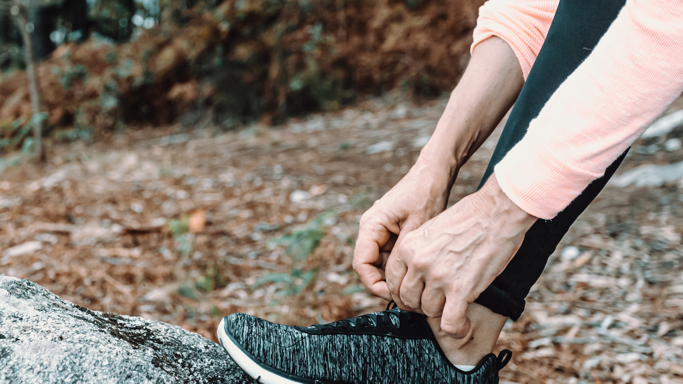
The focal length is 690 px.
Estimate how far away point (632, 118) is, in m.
0.544
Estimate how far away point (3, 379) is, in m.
0.554
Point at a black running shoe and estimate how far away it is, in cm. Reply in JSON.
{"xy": [376, 375], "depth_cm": 68.5}
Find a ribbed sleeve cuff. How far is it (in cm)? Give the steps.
Pixel: (539, 179)
Opposite edges: (497, 165), (579, 194)
Size in the image = √((579 - 497)² + (194 - 165)²) = 87 px
Real size ≈ 7.3 cm
Depth = focal length × real size / size in the image = 690 × 7.3 / 87 = 57.9 cm
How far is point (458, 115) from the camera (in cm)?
74.7
